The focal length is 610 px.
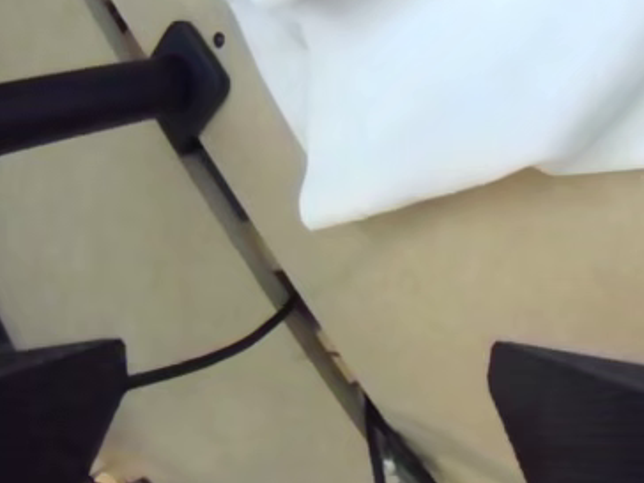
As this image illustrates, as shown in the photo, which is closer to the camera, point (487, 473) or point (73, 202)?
point (487, 473)

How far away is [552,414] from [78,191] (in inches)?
13.83

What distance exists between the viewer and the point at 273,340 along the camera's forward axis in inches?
11.67

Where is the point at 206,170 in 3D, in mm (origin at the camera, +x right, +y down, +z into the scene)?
(-56, -34, 290)

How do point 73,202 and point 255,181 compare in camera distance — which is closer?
point 255,181

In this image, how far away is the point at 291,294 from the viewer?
28.2 cm

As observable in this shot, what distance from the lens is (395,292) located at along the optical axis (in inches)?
9.40

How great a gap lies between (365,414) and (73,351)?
202mm

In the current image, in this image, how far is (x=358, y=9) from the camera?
8.14 inches

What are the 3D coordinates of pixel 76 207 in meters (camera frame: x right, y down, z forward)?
(-0.163, -0.021, 0.382)

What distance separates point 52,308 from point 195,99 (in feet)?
0.913

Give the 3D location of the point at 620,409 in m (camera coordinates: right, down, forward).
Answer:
(0.038, 0.022, 0.069)

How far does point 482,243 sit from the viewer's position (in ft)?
0.689

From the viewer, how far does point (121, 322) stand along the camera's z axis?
15.30 inches

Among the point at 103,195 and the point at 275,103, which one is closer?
the point at 275,103

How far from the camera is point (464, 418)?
0.237 metres

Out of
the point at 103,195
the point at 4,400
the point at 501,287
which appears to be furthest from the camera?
the point at 103,195

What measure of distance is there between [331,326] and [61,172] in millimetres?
230

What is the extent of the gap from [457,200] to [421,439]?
0.110 metres

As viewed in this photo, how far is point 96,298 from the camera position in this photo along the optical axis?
403 millimetres

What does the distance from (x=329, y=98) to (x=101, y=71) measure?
101 millimetres

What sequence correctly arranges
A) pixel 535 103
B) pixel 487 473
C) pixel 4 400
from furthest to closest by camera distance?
pixel 487 473 → pixel 535 103 → pixel 4 400

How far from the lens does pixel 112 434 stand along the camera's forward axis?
47.9 cm
